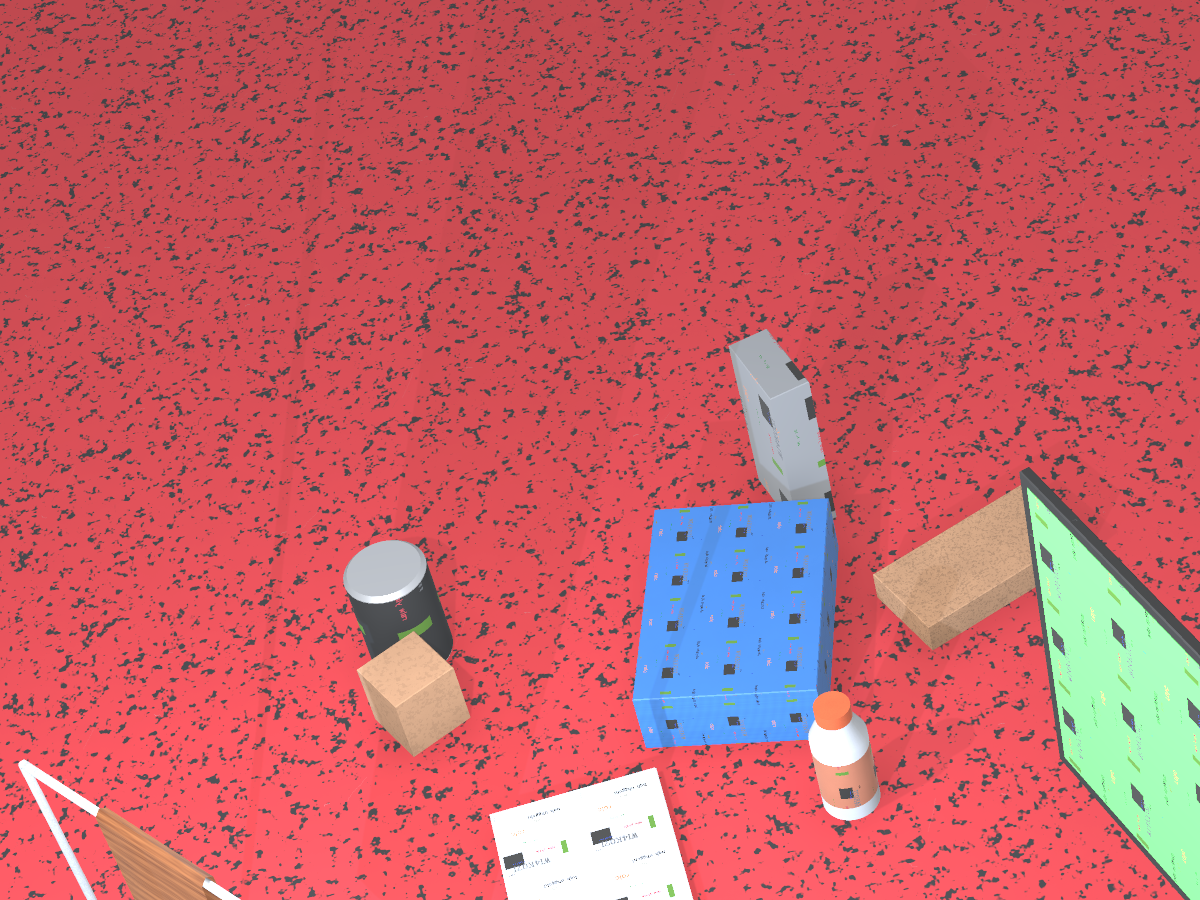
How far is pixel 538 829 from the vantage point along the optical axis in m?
2.509

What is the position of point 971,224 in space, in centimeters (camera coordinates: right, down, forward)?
(36.2, -22.0, 296.0)

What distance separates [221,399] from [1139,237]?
0.906m

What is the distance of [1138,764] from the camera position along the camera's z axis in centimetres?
213.8

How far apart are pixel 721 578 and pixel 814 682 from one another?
0.493 ft

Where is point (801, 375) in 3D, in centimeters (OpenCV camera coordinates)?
(17.3, -6.4, 260.6)

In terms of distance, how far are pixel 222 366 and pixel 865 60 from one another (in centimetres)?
74.5

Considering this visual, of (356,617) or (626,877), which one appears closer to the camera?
(626,877)

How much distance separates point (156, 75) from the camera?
341.1cm

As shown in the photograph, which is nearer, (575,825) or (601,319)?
(575,825)

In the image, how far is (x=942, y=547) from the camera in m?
2.621

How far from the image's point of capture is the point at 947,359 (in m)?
2.831

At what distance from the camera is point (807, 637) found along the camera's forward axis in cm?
253.3

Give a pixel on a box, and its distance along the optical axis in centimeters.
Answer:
(961, 572), 259.6 centimeters

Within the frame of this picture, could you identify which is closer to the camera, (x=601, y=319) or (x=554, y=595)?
(x=554, y=595)

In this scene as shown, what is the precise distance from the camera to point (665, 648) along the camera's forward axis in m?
2.555

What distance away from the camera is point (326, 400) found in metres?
2.961

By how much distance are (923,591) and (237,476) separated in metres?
0.706
